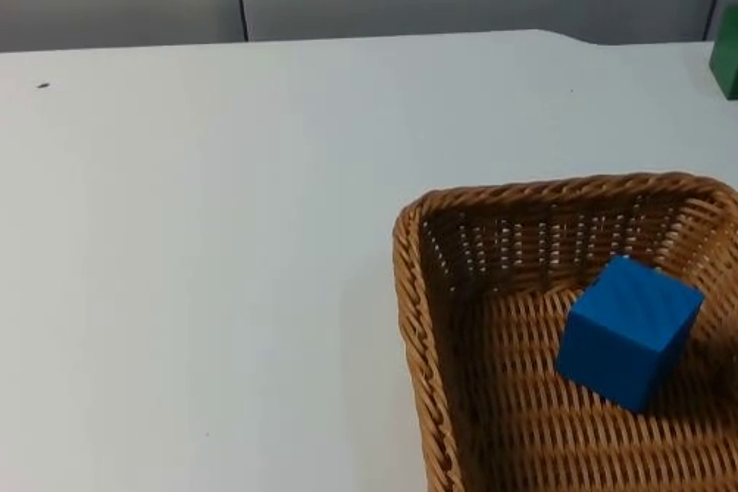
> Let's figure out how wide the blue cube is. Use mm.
About 61 millimeters
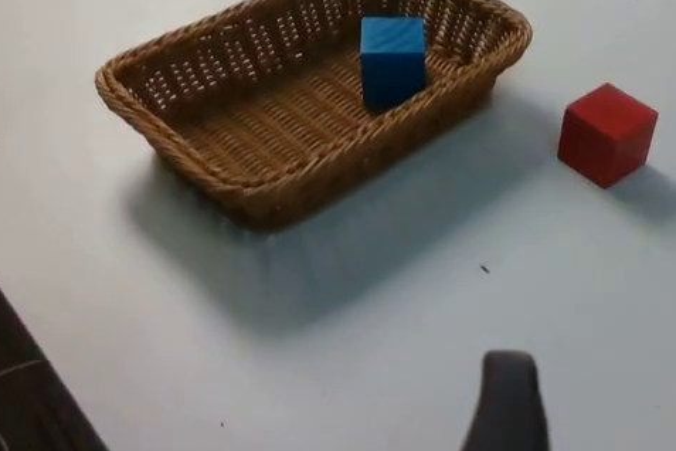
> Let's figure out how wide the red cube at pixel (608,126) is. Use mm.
About 73 millimeters
